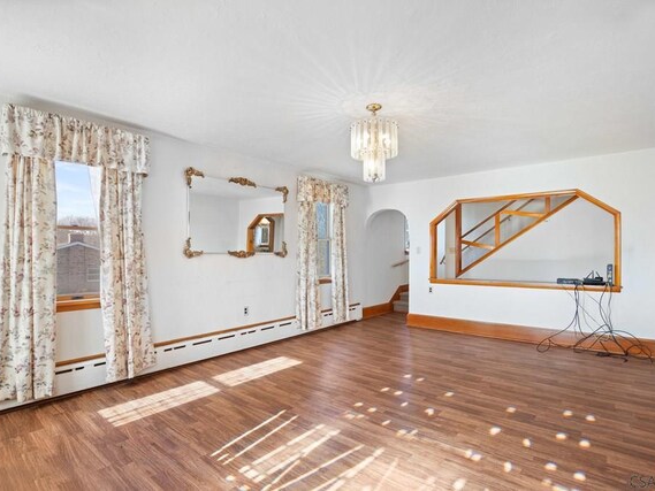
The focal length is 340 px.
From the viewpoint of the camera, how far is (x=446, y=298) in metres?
5.69

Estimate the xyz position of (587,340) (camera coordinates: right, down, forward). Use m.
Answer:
(3.43, 1.26, 4.43)

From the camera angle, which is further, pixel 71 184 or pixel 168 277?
pixel 168 277

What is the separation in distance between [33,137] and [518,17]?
364 cm

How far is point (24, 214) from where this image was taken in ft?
9.41

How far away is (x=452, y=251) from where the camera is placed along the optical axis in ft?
21.5

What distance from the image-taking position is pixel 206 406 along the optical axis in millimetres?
2924

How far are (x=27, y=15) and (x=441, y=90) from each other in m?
2.60

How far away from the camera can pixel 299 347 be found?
15.5ft

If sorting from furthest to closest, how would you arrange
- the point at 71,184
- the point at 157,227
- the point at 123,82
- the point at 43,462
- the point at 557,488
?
the point at 157,227 > the point at 71,184 > the point at 123,82 > the point at 43,462 > the point at 557,488

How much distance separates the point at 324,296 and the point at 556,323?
3.44 m

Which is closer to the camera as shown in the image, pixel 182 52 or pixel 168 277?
pixel 182 52

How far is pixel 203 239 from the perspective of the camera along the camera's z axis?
418 centimetres

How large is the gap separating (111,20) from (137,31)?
0.43 ft

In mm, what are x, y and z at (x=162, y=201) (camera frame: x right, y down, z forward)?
(-1816, -483, 3846)

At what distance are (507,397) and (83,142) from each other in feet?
14.6

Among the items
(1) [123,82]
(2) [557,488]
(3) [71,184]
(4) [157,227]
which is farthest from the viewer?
(4) [157,227]

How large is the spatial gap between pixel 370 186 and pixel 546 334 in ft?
12.6

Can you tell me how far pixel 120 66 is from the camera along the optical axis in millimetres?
2378

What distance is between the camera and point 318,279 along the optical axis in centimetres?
554

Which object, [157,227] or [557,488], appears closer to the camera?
[557,488]

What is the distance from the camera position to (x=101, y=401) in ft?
10.0

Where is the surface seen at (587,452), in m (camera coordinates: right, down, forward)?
(1.65, 1.31, 2.13)
